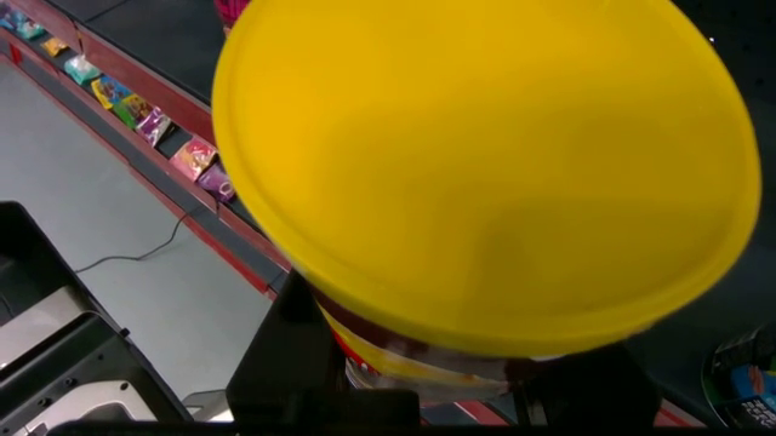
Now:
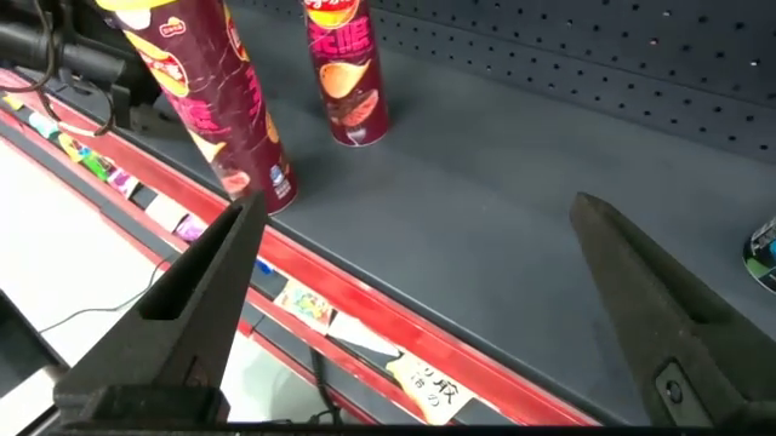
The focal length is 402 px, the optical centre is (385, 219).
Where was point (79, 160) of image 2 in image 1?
[109, 107]
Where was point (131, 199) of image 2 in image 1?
[157, 148]
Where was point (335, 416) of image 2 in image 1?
hidden
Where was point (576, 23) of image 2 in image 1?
out of view
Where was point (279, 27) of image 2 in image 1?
out of view
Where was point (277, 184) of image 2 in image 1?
hidden
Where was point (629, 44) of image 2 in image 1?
out of view
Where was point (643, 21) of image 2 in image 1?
out of view
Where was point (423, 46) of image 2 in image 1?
out of view
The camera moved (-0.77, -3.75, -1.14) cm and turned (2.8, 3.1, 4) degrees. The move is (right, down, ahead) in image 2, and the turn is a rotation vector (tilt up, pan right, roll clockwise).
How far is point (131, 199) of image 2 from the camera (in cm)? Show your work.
Match in image 1: (157, 148)
Lens distortion: small
Without the rotation = (157, 148) rotated by (-2.8, -3.1, -4) degrees = (125, 183)
Parallax in y = 183 - 199 = -16 px
Pixels from centre = 183 - 219 = -36 px
Depth = (focal length * move down - pixels from centre * move ahead) / parallax = (402 * (-3.75) - (-36) * (-1.14)) / (-16) = (-1507.5 - 41.04) / (-16) = -1548.54 / (-16) = 96.8 cm
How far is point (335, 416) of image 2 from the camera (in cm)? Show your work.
Match in image 1: hidden, so can't triangulate
Depth: about 105.4 cm
